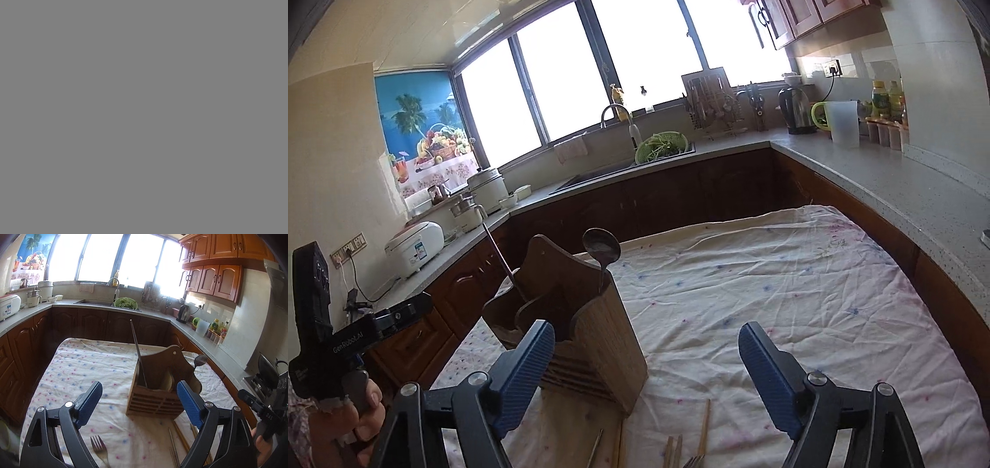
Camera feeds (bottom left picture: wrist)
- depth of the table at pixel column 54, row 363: 12.7 inches.
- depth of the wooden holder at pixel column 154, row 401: 8.6 inches.
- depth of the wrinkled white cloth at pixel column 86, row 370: 13.7 inches.
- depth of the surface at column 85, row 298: 55.6 inches.
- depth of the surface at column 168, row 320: 48.9 inches.
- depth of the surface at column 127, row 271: 57.3 inches.
